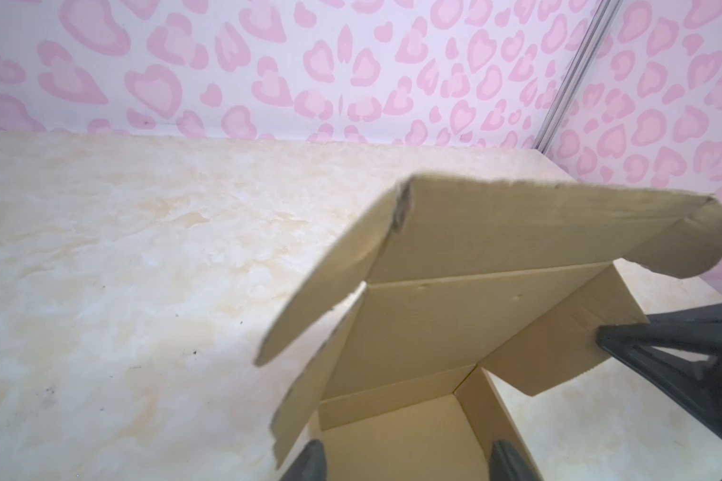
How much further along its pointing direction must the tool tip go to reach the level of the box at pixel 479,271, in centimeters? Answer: About 5.4 cm
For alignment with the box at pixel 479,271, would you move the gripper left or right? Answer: Right
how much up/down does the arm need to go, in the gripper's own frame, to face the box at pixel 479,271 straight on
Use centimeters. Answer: 3.1 cm up
